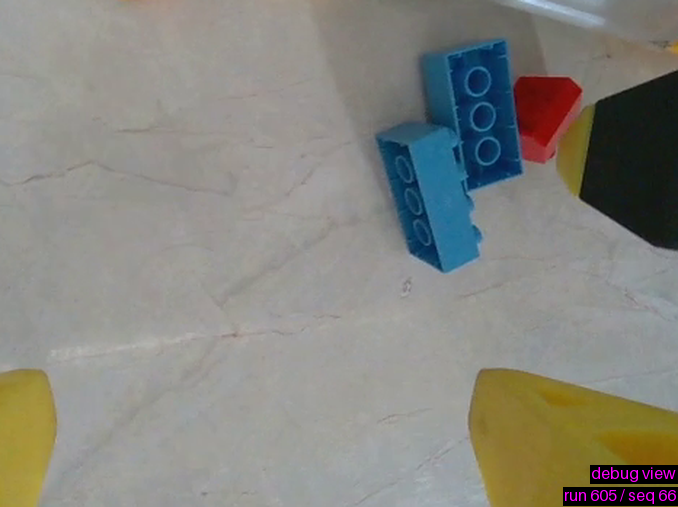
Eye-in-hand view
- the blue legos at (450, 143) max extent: 7 centimetres.
